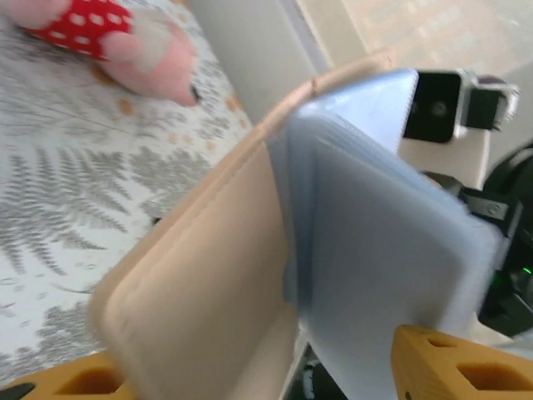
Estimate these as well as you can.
In a 1x2 grid whose cells are indexed by increasing x, which cell contains the red spotted mushroom plush at (100, 30), column 0 or column 1?
A. column 0
B. column 1
A
If the robot kept only the right half of the image, would the red spotted mushroom plush at (100, 30) still be visible?
A. no
B. yes
A
